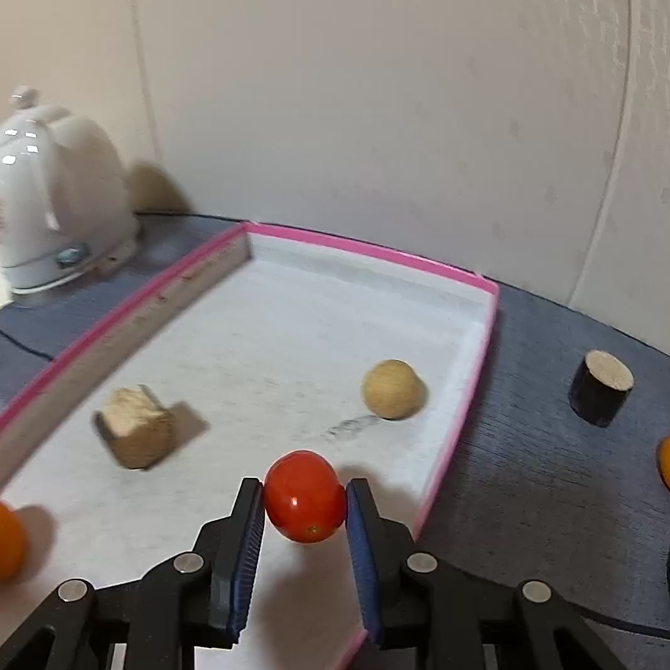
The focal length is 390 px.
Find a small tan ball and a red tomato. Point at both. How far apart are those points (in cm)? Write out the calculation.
Small tan ball: at (394, 389), depth ≈ 16.3 cm
Red tomato: at (306, 496), depth ≈ 11.0 cm
Gap across the image ≈ 4.9 cm
Depth gap = 16.3 - 11.0 = 5.3 cm
Distance = √(gap across the image² + depth gap²) = √(4.9² + 5.3²) = 7.2 cm
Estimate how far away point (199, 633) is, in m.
0.064
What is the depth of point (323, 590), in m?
0.126
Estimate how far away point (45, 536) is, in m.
0.139
